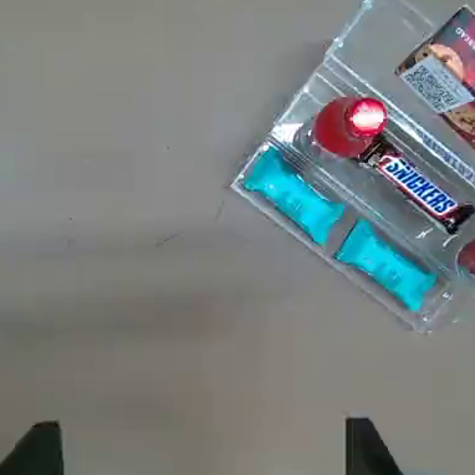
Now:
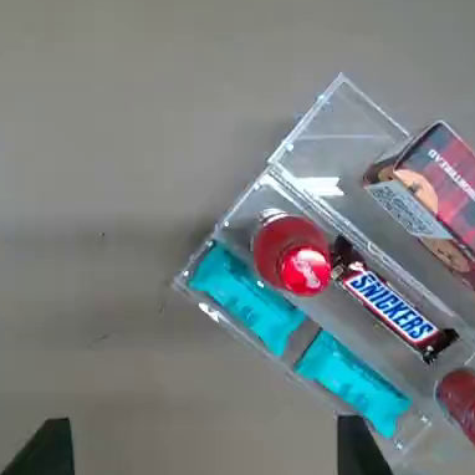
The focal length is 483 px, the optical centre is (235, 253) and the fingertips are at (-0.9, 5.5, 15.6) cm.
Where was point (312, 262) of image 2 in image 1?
[371, 120]
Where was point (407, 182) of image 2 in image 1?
[439, 54]
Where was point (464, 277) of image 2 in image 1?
out of view
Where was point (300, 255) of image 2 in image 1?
[360, 115]
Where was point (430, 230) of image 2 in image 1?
[456, 98]
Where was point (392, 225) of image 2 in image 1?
[421, 109]
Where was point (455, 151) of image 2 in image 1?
out of view
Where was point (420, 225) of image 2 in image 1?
[448, 97]
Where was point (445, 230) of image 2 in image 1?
[469, 93]
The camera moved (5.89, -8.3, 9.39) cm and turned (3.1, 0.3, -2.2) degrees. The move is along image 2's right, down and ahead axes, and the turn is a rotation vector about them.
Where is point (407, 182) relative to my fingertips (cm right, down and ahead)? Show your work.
In image 1: (439, 54)
Lens distortion: small
Without the rotation = (439, 54) rotated by (-3.1, -0.3, 2.2) degrees = (439, 92)
Shift in y = 92 - 182 = -90 px
Pixels from centre = 92 - 253 = -161 px
Depth = (focal length * move down - pixels from centre * move ahead) / shift = (483 * (-8.3) - (-161) * 9.39) / (-90) = (-4008.9 - (-1511.79)) / (-90) = -2497.11 / (-90) = 27.7 cm
Right of the camera = (x - centre x) * depth / focal length = (407 - 235) * 27.7 / 483 = 9.9 cm
Down from the camera = (y - centre y) * depth / focal length = (182 - 253) * 27.7 / 483 = -4.1 cm
Offset = (right, down, depth) - fingertips = (9.9, -4.1, 27.7) - (-0.9, 5.5, 15.6) = (10.8, -9.6, 12.1) cm
Between the fingers? no
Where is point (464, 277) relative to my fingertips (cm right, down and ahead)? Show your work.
In image 1: out of view, so can't triangulate
Estimated depth ~ 33.2 cm
Right of the camera ~ 15.9 cm
Down from the camera ~ 1.7 cm
Offset = (right, down, depth) - fingertips = (15.9, 1.7, 33.2) - (-0.9, 5.5, 15.6) = (16.8, -3.8, 17.6) cm
Between the fingers? no
